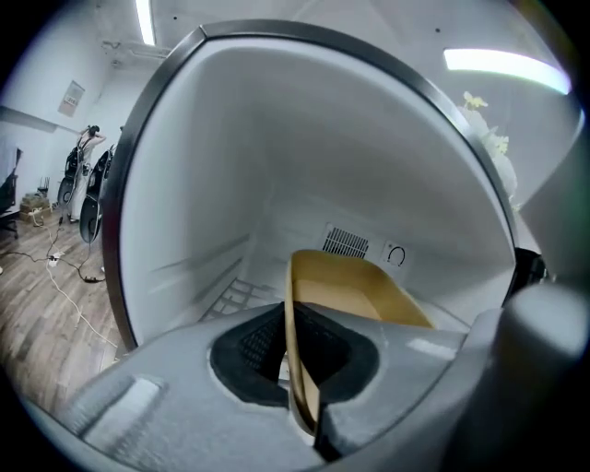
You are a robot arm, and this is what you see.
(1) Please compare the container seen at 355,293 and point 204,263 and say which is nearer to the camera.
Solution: point 204,263
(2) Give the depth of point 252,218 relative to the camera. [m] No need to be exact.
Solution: 0.21
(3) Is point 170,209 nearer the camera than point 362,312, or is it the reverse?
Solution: point 170,209
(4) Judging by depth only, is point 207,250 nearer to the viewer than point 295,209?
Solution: Yes
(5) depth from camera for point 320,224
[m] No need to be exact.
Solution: 0.25
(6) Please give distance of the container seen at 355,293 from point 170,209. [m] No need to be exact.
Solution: 0.20
